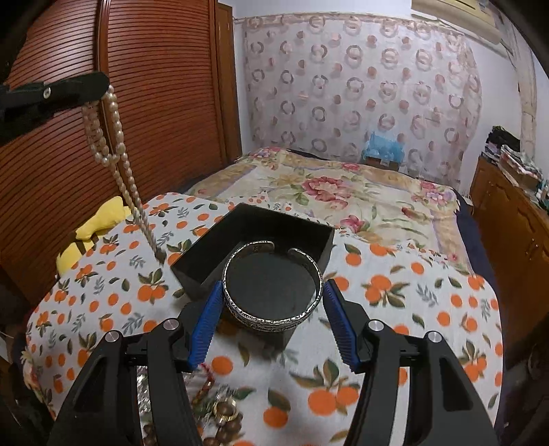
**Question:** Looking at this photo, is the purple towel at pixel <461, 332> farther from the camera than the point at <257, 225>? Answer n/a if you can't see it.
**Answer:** n/a

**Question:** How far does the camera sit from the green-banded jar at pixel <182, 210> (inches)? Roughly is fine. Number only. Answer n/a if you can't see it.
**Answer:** n/a

**Question:** Where in the image do you see the orange-print cloth, and how far from the camera (in inches)? Answer n/a if you can't see it.
**Answer:** <411, 294>, 8in

**Question:** Locate a floral quilt and estimate the distance from the camera (inches). Answer n/a if you can't see it.
**Answer:** <342, 185>, 41in

